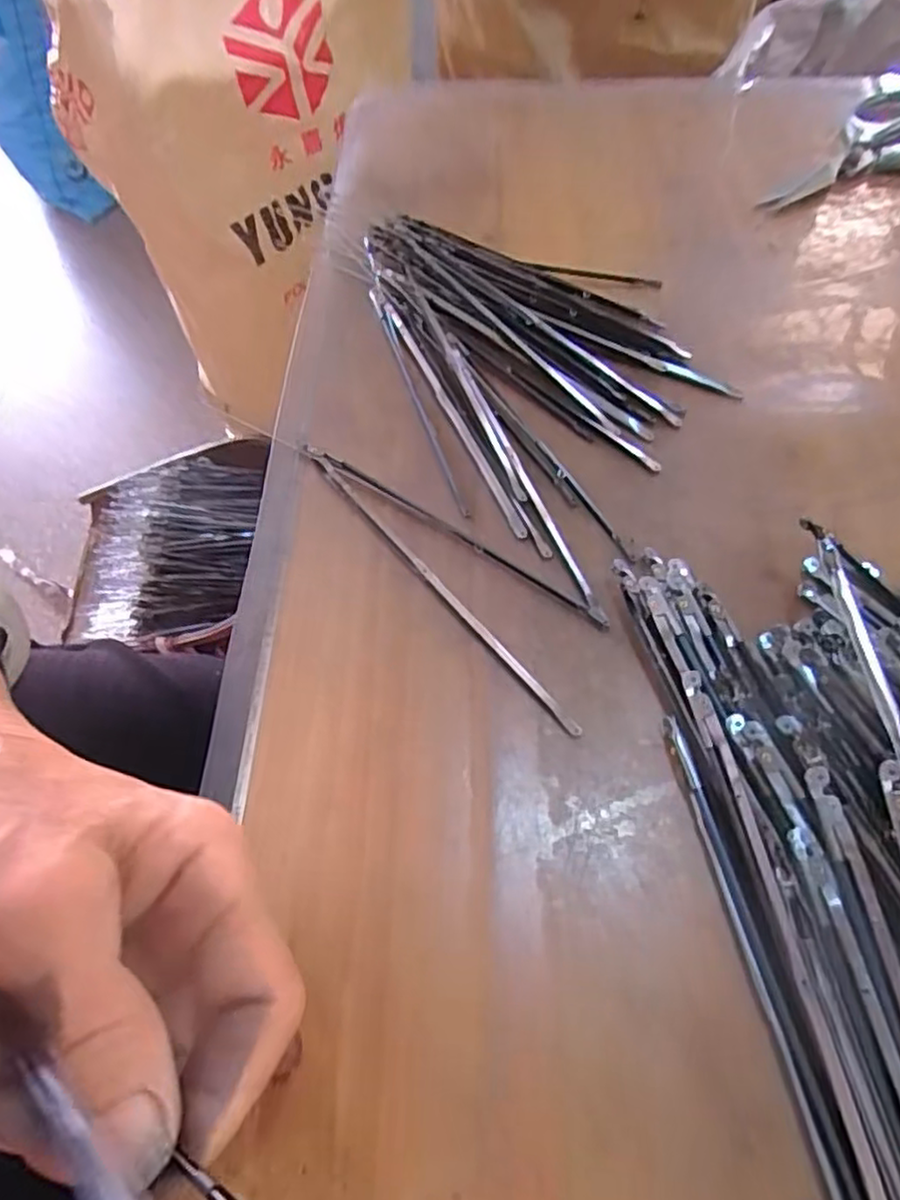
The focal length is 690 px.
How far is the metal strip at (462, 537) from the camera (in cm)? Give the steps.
Opposite edges: (305, 446), (607, 621)
Physical span: about 15.4 cm
Apparent span = sqrt((607 - 305)^2 + (621 - 446)^2) = 349 px
Depth = focal length * physical span / apparent span = 690 * 15.4 / 349 = 30.4 cm
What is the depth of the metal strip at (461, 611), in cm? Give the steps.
Opposite edges: (310, 452), (580, 738)
Physical span: about 16.7 cm
Apparent span = sqrt((580 - 310)^2 + (738 - 452)^2) = 393 px
Depth = focal length * physical span / apparent span = 690 * 16.7 / 393 = 29.3 cm
